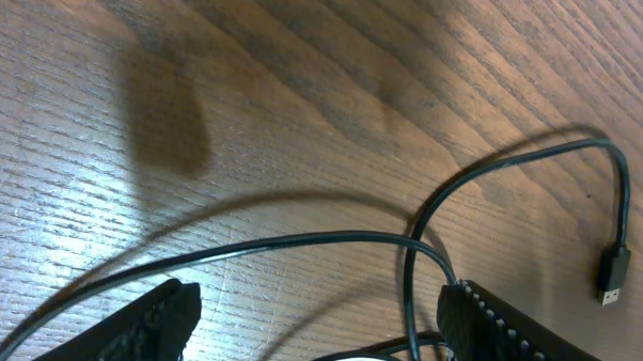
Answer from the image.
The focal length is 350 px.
Q: Is the spot at column 527, row 308 nearer the camera than the spot at column 33, row 33, or is it the reverse? Reply in plain English.
A: I'd say the spot at column 33, row 33.
Q: Which has the larger depth value, the spot at column 34, row 267 or the spot at column 580, row 9? Reply in plain English.
A: The spot at column 580, row 9.
Q: Tell me the distance between the camera and the spot at column 159, row 198. Reply in plain English.
A: The depth is 0.123 m.
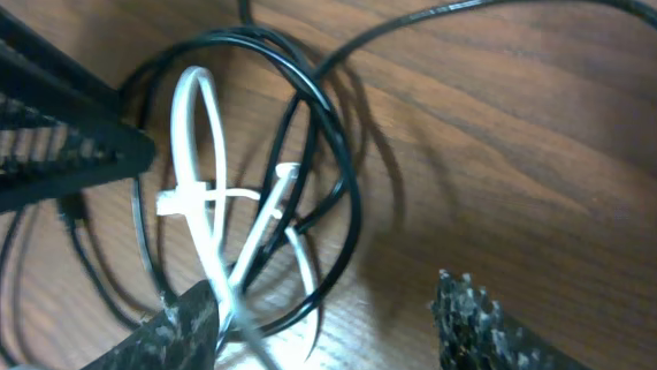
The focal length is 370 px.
Q: Is the spot at column 356, row 309 nearer the camera than the spot at column 213, row 339, or is it the reverse? Reply in plain English.
A: I'd say the spot at column 213, row 339.
Q: Which has the larger depth value, the spot at column 81, row 118 or the spot at column 319, row 281? Reply in plain English.
A: The spot at column 319, row 281.
Q: Tell me the distance between the camera and the spot at column 185, row 75. Reply in plain English.
A: The depth is 0.192 m.
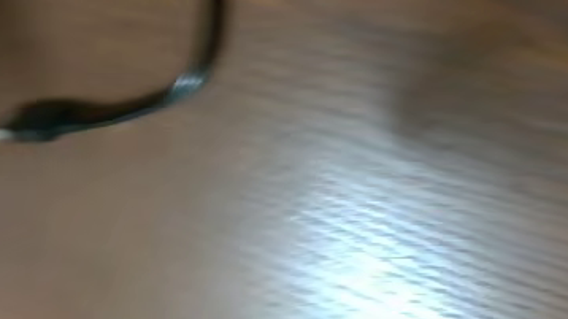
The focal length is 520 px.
Q: Is the spot at column 383, row 302 nearer the camera than the spot at column 524, row 92, or is it the reverse? Reply in plain English.
A: I'd say the spot at column 524, row 92.
Q: Which has the larger depth value, the spot at column 67, row 235 or the spot at column 330, row 227? Reply in plain English.
A: The spot at column 67, row 235.
Q: Tell me the distance between the camera and the spot at column 13, row 270. Reply in plain English.
A: The depth is 0.244 m.
